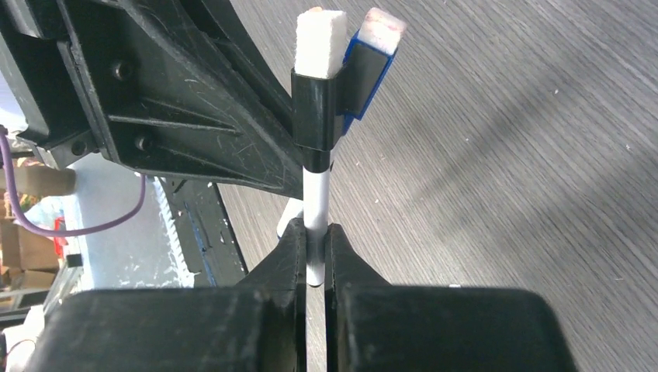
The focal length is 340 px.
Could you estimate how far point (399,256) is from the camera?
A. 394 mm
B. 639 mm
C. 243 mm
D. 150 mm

C

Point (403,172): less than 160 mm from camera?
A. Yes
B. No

B

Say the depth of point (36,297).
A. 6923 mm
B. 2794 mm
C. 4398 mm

B

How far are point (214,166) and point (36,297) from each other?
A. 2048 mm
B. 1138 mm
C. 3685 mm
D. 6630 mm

C

